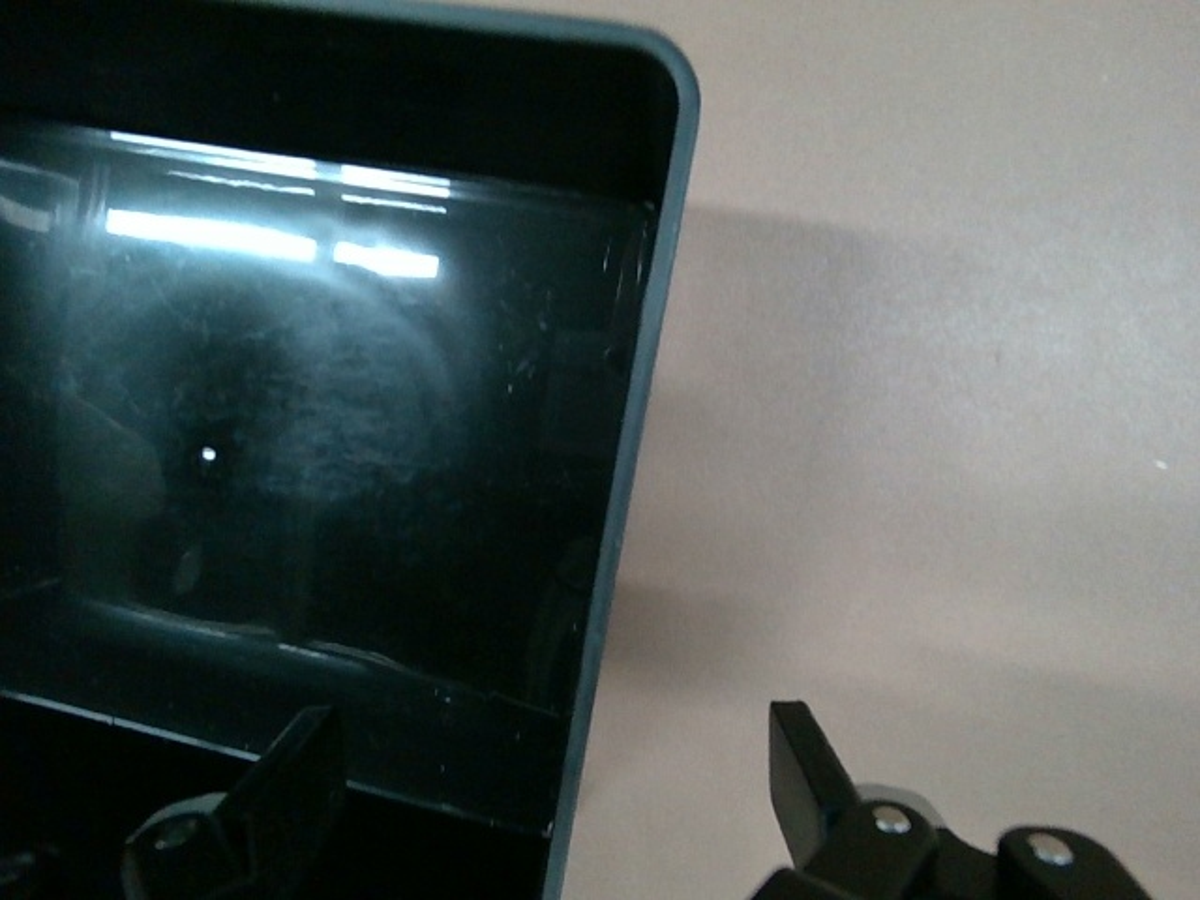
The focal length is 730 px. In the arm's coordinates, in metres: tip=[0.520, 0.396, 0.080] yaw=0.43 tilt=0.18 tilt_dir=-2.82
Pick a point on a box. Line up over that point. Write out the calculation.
Box: pixel (334, 254)
Spot straight below the gripper: (612, 607)
Gap right in the picture ≈ -0.091 m
Gap up in the picture ≈ 0.120 m
Picture right, in the arm's axes = (cos(yaw), sin(yaw)) = (cos(0.43), sin(0.43)) = (0.909, 0.417)
Picture up, in the arm's axes = (-sin(yaw), cos(yaw)) = (-0.417, 0.909)
Move = gap right * picture right + gap up * picture up = -0.091 * (0.909, 0.417) + 0.120 * (-0.417, 0.909) = (-0.133, 0.071) m
Target = tip + move = (0.520, 0.396) + (-0.133, 0.071) = (0.387, 0.467) m
Distance to move = sqrt((-0.133)^2 + 0.071^2) = 0.151 m
Lined up to begin with (within 0.02 m)? 0.151 >= 0.02, so no
